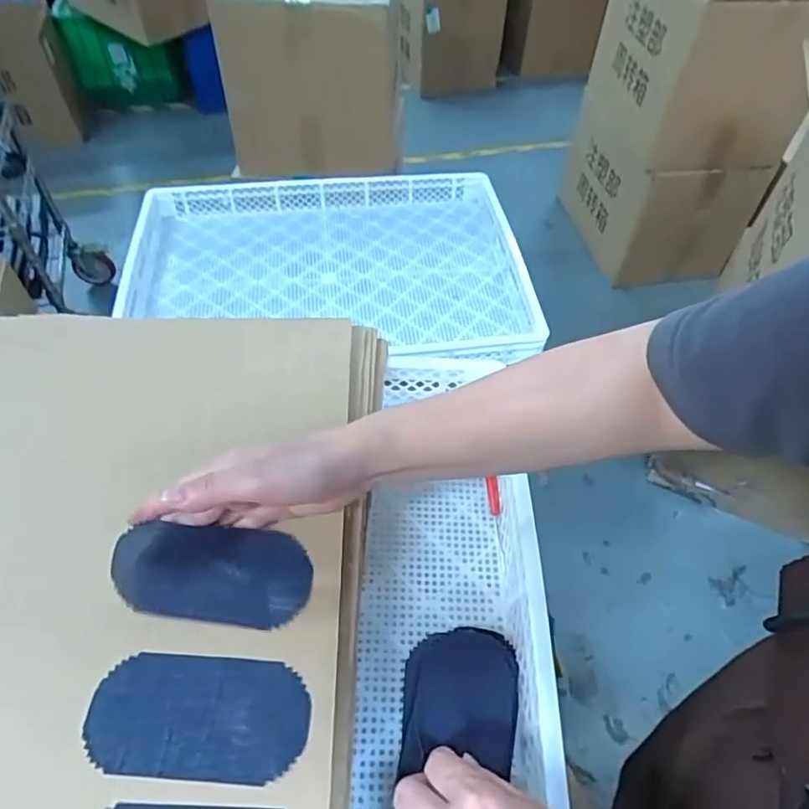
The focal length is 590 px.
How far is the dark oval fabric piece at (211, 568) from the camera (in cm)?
40.4
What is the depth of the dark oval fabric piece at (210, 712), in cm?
36.0
